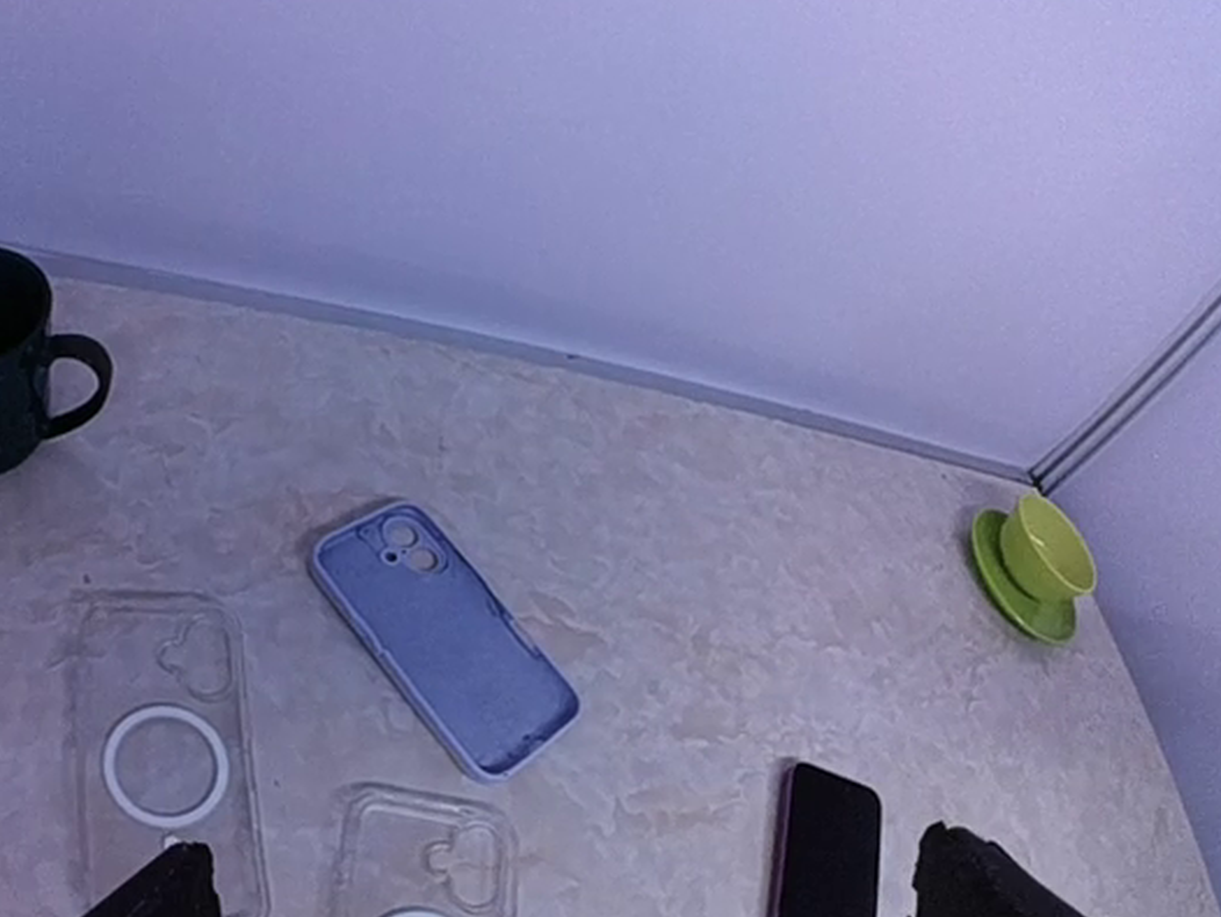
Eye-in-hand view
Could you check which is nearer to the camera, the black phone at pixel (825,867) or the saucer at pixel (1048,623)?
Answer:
black phone
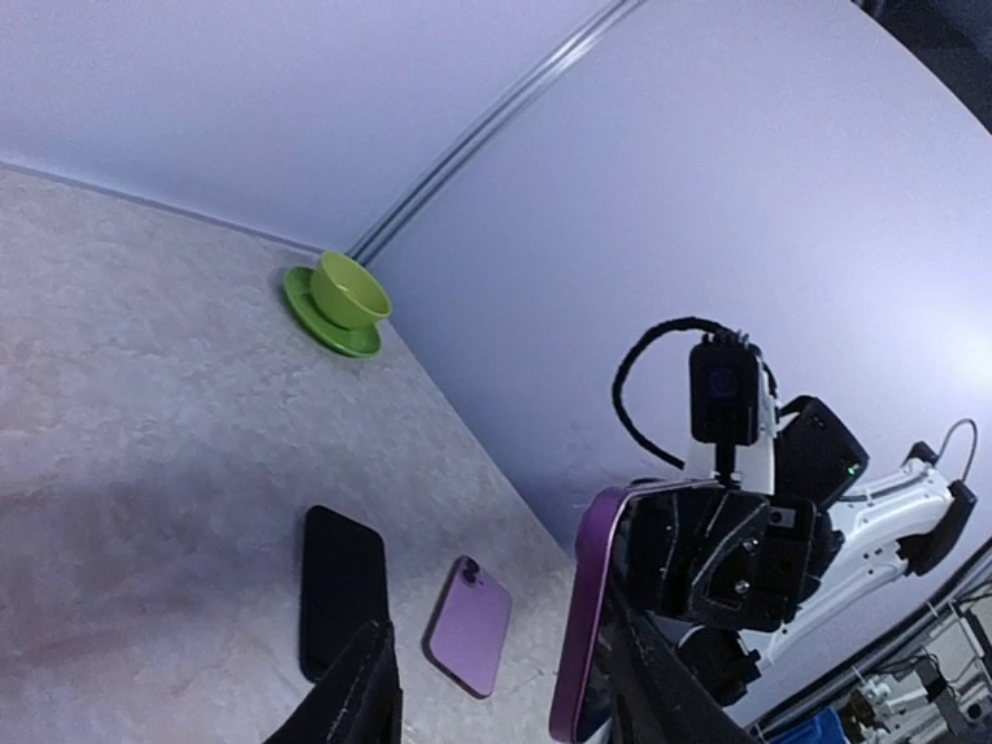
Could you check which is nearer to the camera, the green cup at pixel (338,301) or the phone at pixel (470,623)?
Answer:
phone
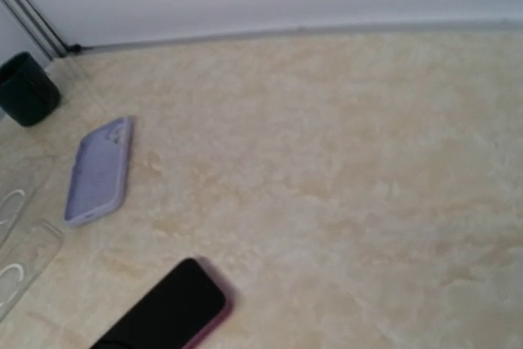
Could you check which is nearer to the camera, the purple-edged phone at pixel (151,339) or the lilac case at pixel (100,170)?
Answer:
purple-edged phone
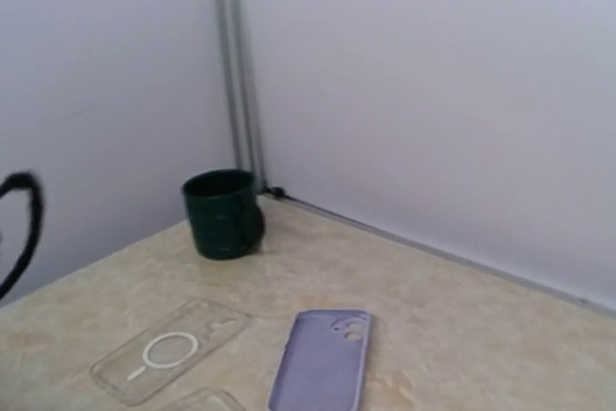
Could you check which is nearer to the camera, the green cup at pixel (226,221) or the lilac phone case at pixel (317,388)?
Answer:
lilac phone case
